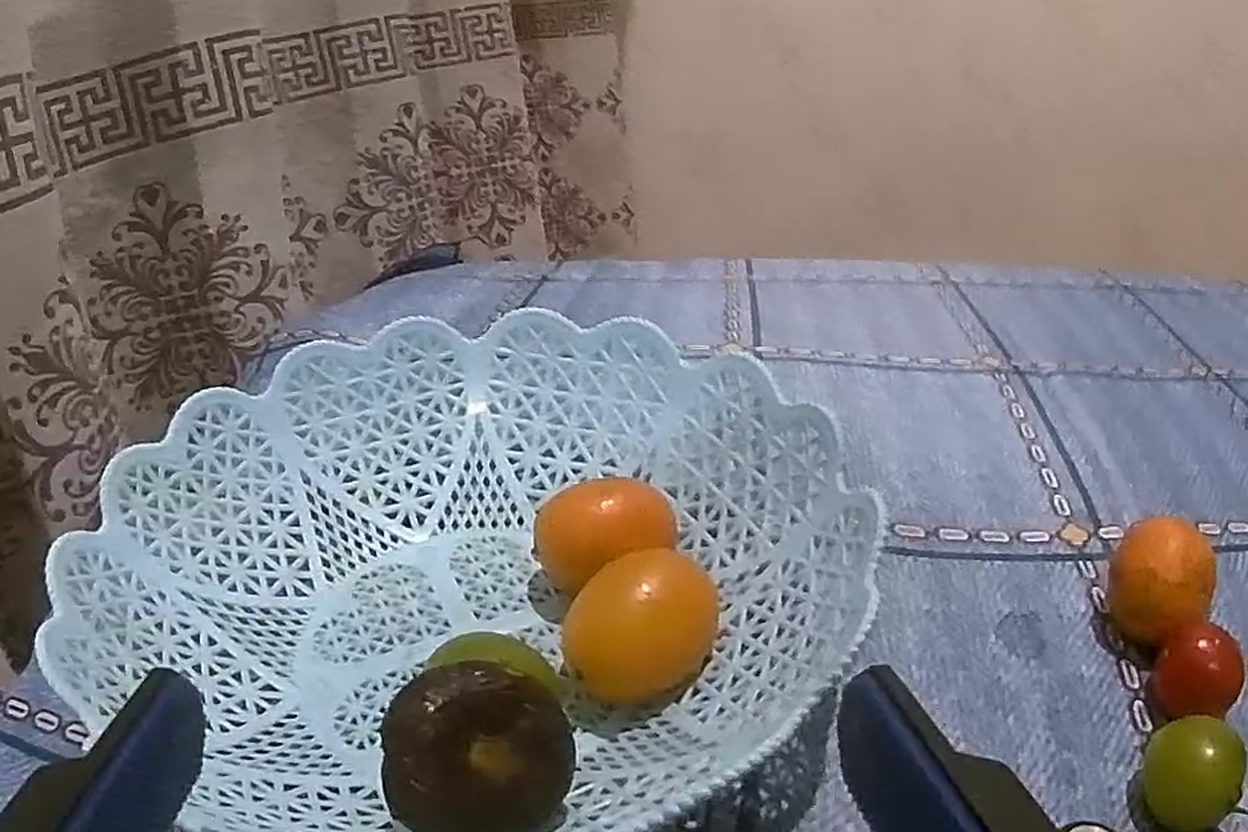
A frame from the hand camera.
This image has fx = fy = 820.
To pan the camera from the green tomato near 1178,772 toward the dark fruit near 474,742, which way should it not turn, left or right?
(1) left
(2) right
(2) right
If the camera image is displayed rotated a half-turn, which side, right or left, would the small orange near 638,634 be on relative to the red tomato near 1200,670?
(1) right
(2) left
(1) right
In the picture, if the dark fruit near 474,742 slid a little to the left, would the sideways gap between the dark fruit near 474,742 and the green tomato near 1178,772 widen?
(1) yes
(2) no
(1) yes
Is the strip of image to the left of the red tomato near 1200,670 narrower than the strip to its right?
(1) yes
(2) no
(2) no
